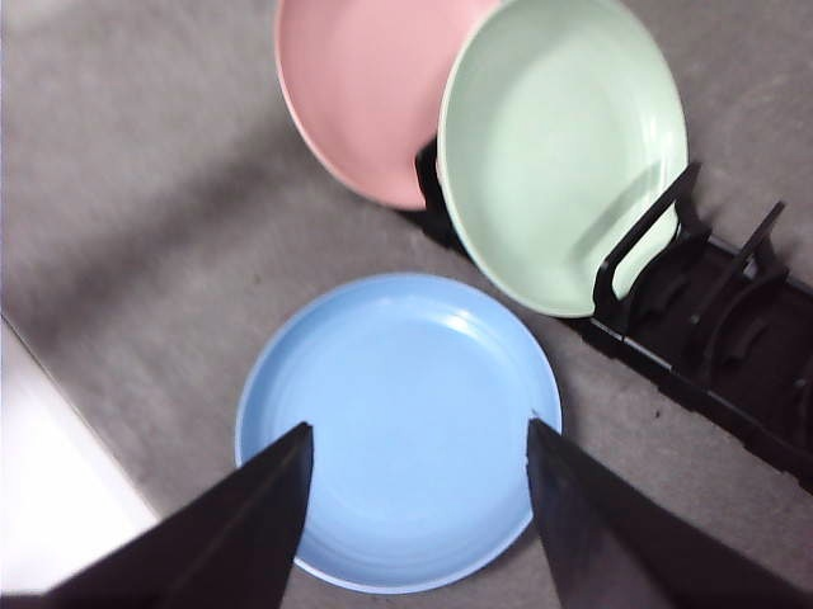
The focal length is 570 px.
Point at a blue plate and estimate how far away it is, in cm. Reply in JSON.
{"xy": [400, 425], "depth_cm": 36.9}
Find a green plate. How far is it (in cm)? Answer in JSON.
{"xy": [559, 152], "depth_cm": 38.2}
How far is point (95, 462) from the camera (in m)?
0.38
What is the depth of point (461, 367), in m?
0.39
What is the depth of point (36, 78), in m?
0.62
